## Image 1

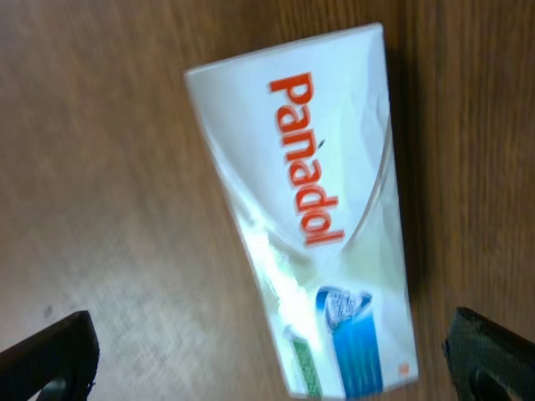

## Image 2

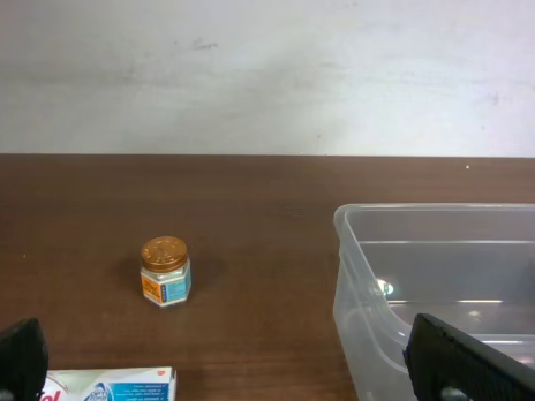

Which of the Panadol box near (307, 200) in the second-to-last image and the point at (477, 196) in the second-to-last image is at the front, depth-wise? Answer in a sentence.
Out of the Panadol box near (307, 200) in the second-to-last image and the point at (477, 196) in the second-to-last image, closest to the camera is the Panadol box near (307, 200) in the second-to-last image.
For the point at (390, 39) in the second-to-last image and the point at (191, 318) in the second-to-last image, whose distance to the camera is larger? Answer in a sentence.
From the camera's viewpoint, the farther of the point at (390, 39) in the second-to-last image and the point at (191, 318) in the second-to-last image is the point at (191, 318) in the second-to-last image.
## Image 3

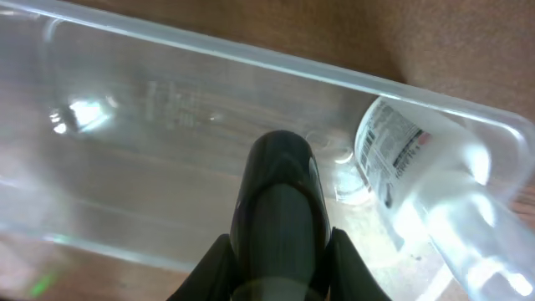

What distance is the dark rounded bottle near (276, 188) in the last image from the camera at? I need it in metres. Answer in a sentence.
Measured from the camera, the dark rounded bottle near (276, 188) in the last image is 0.092 meters away.
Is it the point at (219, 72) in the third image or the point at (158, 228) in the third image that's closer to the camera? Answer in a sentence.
Between the point at (158, 228) in the third image and the point at (219, 72) in the third image, the nearer to the camera turns out to be the point at (219, 72) in the third image.
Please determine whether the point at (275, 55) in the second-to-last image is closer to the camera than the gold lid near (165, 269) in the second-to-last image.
No
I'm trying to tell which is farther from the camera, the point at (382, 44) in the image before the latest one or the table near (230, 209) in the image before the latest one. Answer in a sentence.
As for the point at (382, 44) in the image before the latest one and the table near (230, 209) in the image before the latest one, the farther away is the point at (382, 44) in the image before the latest one.
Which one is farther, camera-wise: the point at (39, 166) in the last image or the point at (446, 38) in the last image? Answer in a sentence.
Comparing the point at (39, 166) in the last image with the point at (446, 38) in the last image, the object at greater depth is the point at (39, 166) in the last image.
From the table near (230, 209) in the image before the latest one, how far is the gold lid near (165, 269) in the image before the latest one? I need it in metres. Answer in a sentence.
The gold lid near (165, 269) in the image before the latest one lies at a distance from the table near (230, 209) in the image before the latest one of about 0.184 meters.
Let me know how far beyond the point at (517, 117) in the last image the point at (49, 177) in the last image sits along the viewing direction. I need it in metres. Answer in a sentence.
How much farther the point at (49, 177) in the last image is than the point at (517, 117) in the last image from the camera: 0.067 meters.
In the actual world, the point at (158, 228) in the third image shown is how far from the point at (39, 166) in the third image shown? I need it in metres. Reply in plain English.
Straight-line distance, the point at (158, 228) in the third image shown to the point at (39, 166) in the third image shown: 0.131 meters.
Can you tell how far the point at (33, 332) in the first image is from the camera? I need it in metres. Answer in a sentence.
The point at (33, 332) in the first image has a depth from the camera of 0.172 meters.
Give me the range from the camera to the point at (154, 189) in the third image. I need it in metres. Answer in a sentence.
The photo places the point at (154, 189) in the third image at a depth of 0.266 meters.
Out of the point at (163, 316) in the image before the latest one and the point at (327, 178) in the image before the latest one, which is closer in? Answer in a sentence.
Of the point at (163, 316) in the image before the latest one and the point at (327, 178) in the image before the latest one, nearest the camera position is the point at (163, 316) in the image before the latest one.
